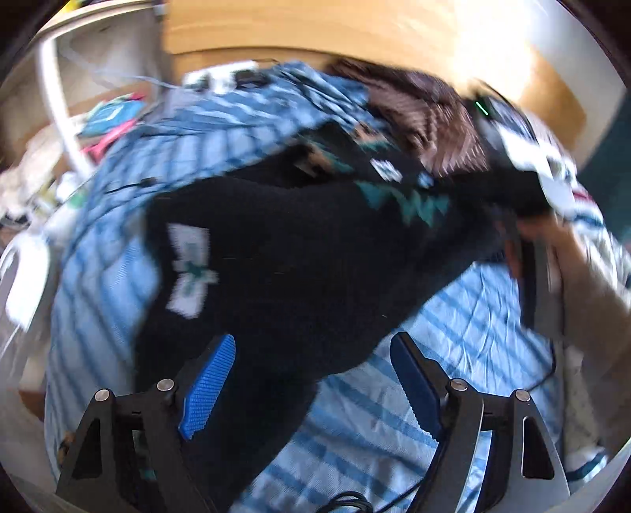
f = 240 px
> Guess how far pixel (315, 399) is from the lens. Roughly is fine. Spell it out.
one hundred eighty-four millimetres
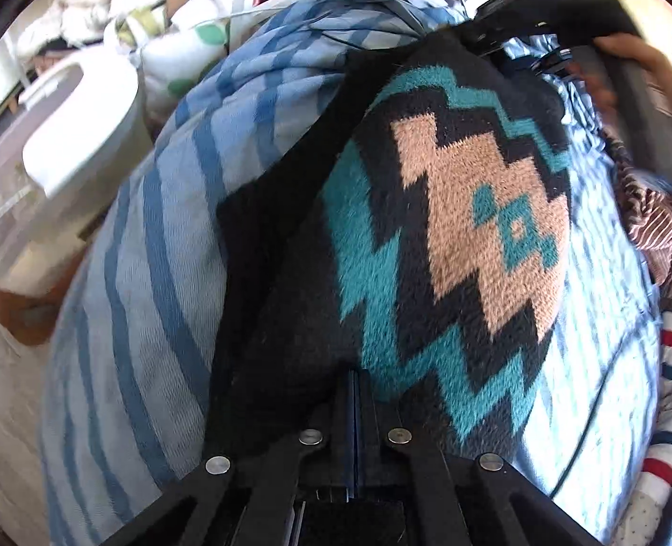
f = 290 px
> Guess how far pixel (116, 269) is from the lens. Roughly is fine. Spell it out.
one hundred twenty-five millimetres
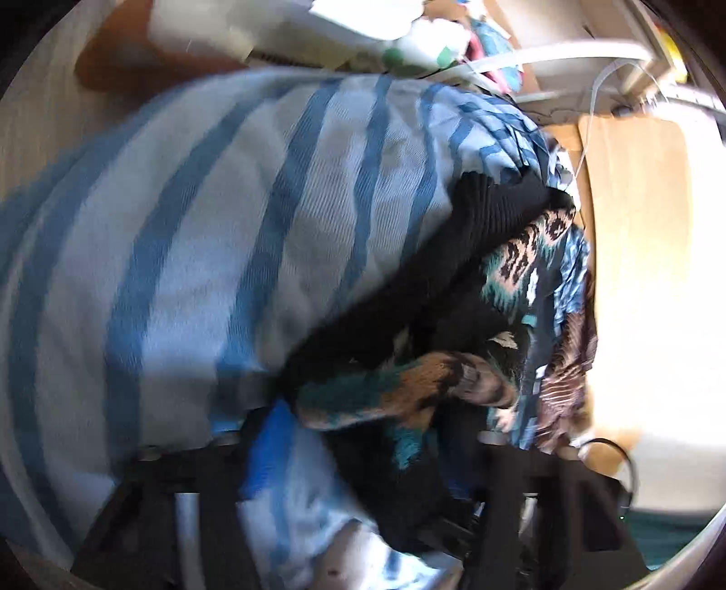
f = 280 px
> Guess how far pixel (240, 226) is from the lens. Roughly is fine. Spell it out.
eighty-nine millimetres
